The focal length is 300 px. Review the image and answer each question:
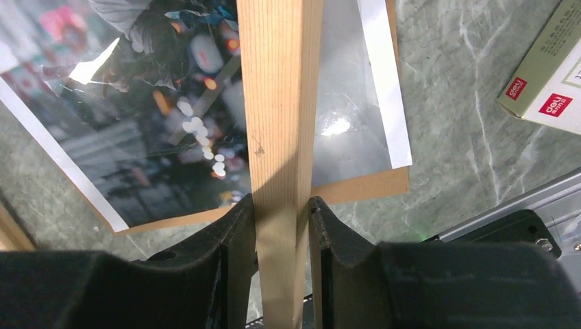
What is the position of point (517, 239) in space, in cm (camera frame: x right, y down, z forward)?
(20.3, 7.0, 26.9)

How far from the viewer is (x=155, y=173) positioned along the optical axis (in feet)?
0.87

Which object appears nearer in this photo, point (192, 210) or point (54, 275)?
point (54, 275)

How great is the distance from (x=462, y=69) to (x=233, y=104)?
162mm

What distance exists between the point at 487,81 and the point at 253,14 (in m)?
0.18

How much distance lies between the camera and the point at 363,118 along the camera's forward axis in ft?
0.72

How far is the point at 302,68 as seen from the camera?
0.10 meters

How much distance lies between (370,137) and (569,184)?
17.1 centimetres

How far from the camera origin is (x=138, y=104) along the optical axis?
0.23m

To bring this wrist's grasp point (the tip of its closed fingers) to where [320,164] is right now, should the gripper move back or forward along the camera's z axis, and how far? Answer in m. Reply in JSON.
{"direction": "forward", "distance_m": 0.094}

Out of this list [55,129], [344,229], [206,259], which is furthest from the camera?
[55,129]

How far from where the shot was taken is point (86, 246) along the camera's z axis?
1.097ft

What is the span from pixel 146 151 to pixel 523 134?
0.983 feet

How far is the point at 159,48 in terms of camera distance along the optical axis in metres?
0.20

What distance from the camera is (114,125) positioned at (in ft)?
0.79

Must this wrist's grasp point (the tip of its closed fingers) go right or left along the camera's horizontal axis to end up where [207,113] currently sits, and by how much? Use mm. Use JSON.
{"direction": "left", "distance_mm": 62}

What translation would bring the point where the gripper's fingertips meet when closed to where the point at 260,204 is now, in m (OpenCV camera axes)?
(-0.010, -0.001, -0.020)

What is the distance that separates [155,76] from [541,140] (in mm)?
292

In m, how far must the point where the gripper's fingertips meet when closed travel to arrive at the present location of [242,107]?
0.10

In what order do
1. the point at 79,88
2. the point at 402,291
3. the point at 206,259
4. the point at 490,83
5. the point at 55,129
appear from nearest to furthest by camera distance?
the point at 402,291 < the point at 206,259 < the point at 490,83 < the point at 79,88 < the point at 55,129

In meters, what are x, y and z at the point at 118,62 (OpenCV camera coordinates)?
(-0.128, -0.072, 0.212)

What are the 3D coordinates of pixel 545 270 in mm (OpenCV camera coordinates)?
(27, 12, 32)

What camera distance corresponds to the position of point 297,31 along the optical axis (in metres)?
0.09

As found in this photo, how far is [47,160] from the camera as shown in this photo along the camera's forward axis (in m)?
0.27

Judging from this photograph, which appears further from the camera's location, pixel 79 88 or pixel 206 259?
pixel 79 88

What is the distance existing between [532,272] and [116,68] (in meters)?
0.25

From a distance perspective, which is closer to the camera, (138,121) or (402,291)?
(402,291)
